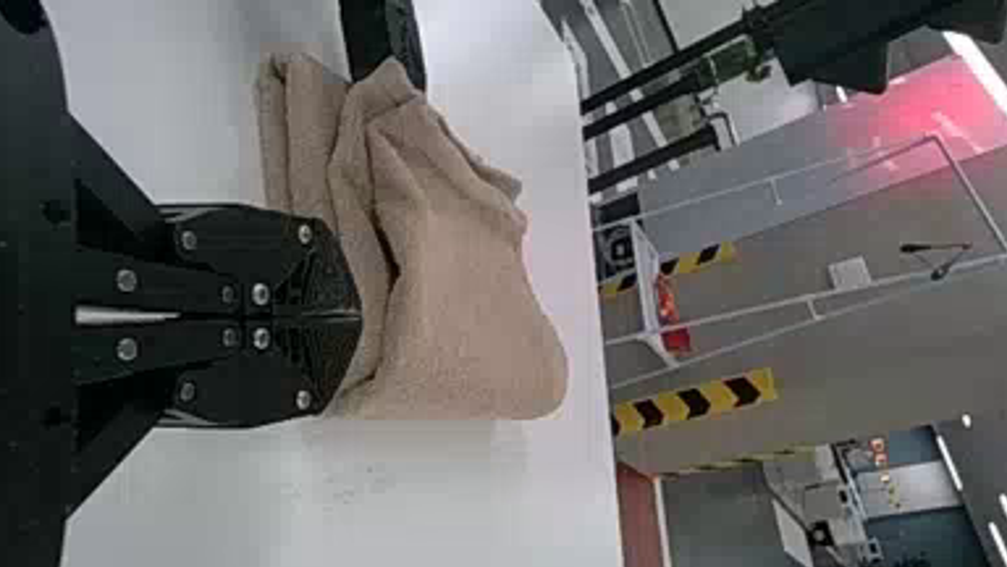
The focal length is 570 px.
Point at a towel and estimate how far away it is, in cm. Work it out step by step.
Pixel: (371, 166)
Edge pixels: (364, 82), (453, 417)
Size in pixels = sqrt((453 - 364)**2 + (417 - 82)**2) = 347 px
True size ~ 17.5 cm
Depth = focal length * true size / size in pixels = 570 * 17.5 / 347 = 28.7 cm
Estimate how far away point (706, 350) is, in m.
2.228
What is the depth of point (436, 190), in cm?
32.3
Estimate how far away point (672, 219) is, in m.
2.639
